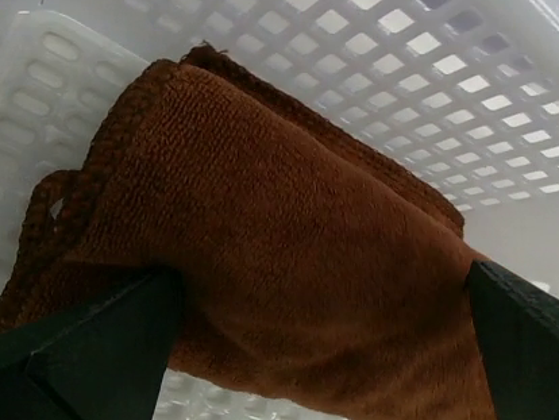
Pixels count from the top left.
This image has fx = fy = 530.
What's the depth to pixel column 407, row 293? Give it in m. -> 0.141 meters.
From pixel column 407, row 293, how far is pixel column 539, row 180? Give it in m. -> 0.081 meters.
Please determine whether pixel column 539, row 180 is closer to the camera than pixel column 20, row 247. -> No.
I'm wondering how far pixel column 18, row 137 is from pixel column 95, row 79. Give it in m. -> 0.028 meters.
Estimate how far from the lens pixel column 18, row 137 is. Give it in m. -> 0.162 meters.
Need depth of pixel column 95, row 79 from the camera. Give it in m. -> 0.170 meters.
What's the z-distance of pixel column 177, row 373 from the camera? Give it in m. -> 0.185 meters.
